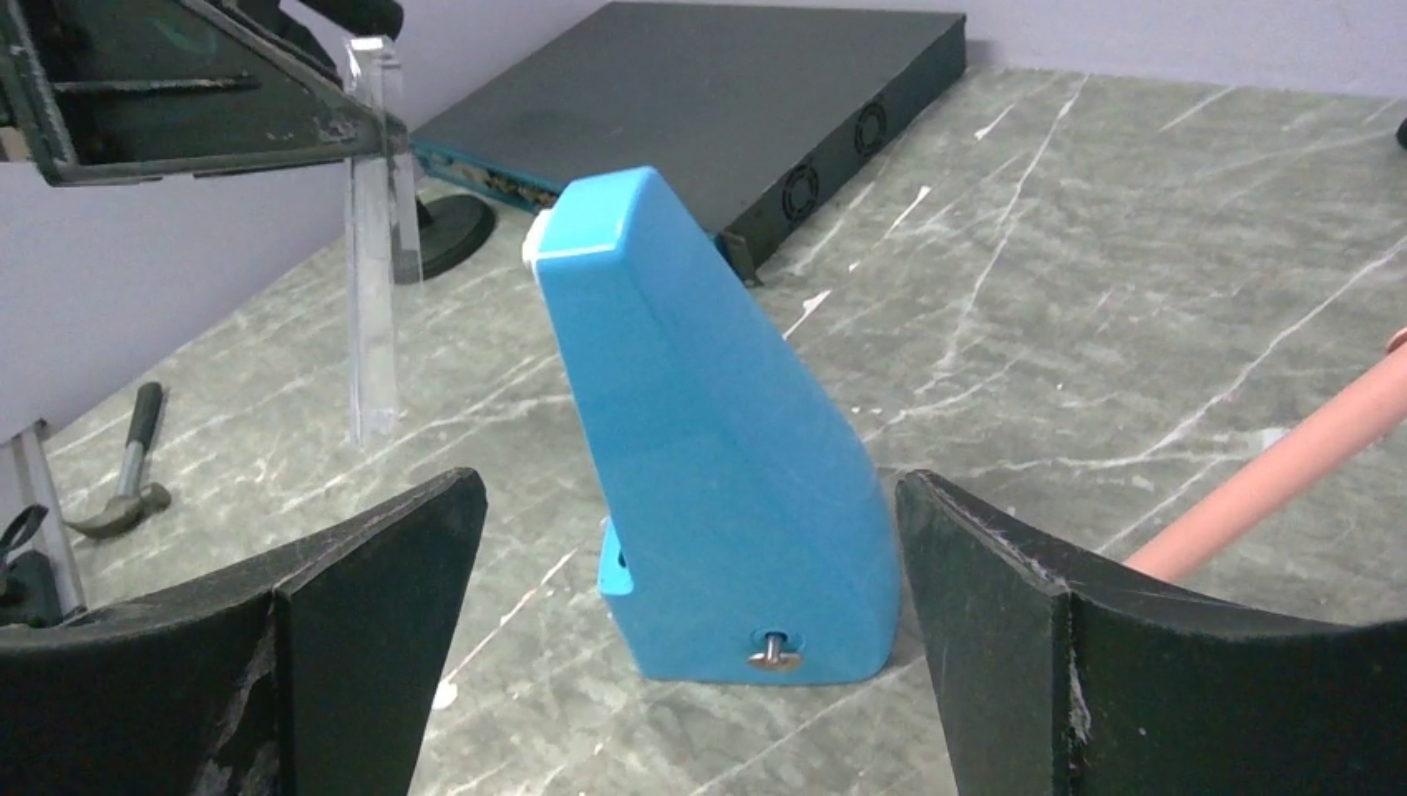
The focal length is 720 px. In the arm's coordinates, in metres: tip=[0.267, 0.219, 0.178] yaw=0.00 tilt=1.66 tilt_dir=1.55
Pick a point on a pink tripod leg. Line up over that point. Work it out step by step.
Pink tripod leg: pixel (1364, 410)
Spot straight below the gripper: (832, 759)
Error right in the picture ~ 0.158 m
Error up in the picture ~ 0.032 m
Picture right, in the arm's axes = (cos(yaw), sin(yaw)) = (cos(0.00), sin(0.00)) = (1.000, 0.000)
Picture up, in the arm's axes = (-sin(yaw), cos(yaw)) = (0.000, 1.000)
Move = error right * picture right + error up * picture up = 0.158 * (1.000, 0.000) + 0.032 * (0.000, 1.000) = (0.158, 0.032) m
New position = tip + move = (0.267, 0.219) + (0.158, 0.032) = (0.425, 0.251) m
Distance to move = sqrt(0.158**2 + 0.032**2) = 0.161 m
Already lined up (within 0.02 m)? 0.161 >= 0.02, so no
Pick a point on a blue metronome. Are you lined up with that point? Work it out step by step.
Blue metronome: pixel (749, 572)
Spot straight below the gripper: (832, 759)
Error right in the picture ~ -0.010 m
Error up in the picture ~ 0.035 m
Picture right, in the arm's axes = (cos(yaw), sin(yaw)) = (cos(0.00), sin(0.00)) = (1.000, 0.000)
Picture up, in the arm's axes = (-sin(yaw), cos(yaw)) = (0.000, 1.000)
Move = error right * picture right + error up * picture up = -0.010 * (1.000, 0.000) + 0.035 * (0.000, 1.000) = (-0.010, 0.035) m
New position = tip + move = (0.267, 0.219) + (-0.010, 0.035) = (0.257, 0.254) m
Distance to move = sqrt((-0.010)**2 + 0.035**2) = 0.036 m
Lined up (within 0.02 m)? 0.036 >= 0.02, so no
